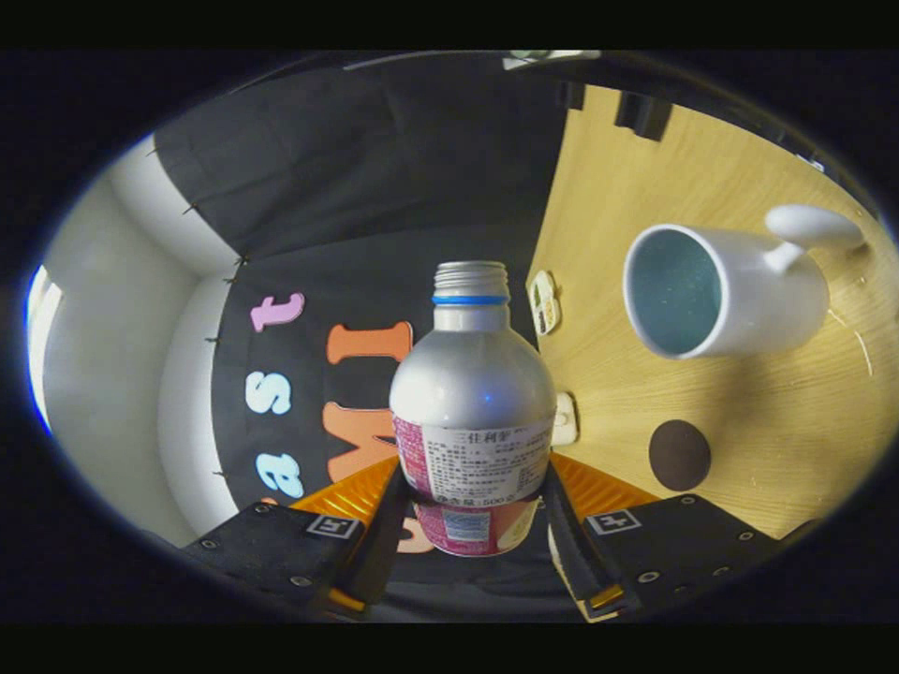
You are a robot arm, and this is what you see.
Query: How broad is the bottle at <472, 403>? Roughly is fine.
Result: Approximately 58 millimetres
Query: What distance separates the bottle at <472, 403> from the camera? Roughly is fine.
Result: Approximately 92 millimetres
